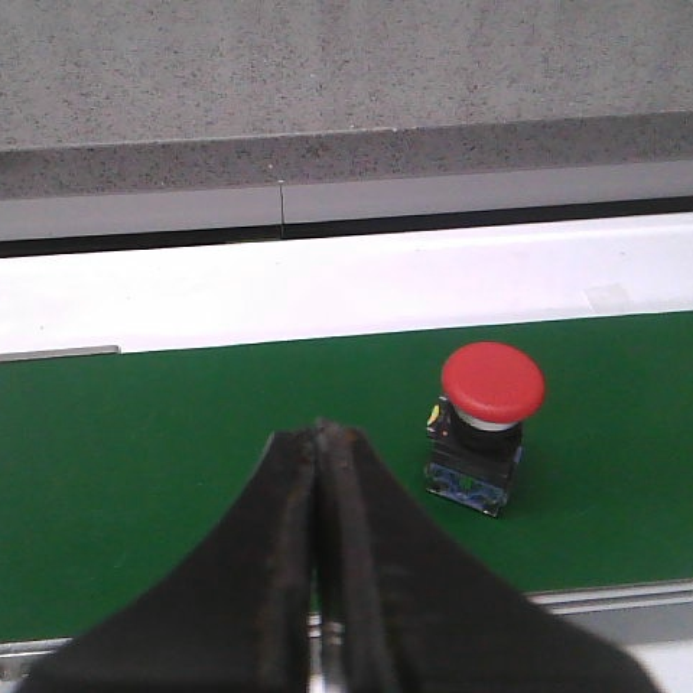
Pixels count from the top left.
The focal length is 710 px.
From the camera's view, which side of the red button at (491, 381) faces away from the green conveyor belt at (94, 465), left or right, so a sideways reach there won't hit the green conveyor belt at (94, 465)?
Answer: right
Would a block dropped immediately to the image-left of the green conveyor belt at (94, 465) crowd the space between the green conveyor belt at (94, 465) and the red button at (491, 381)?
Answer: no
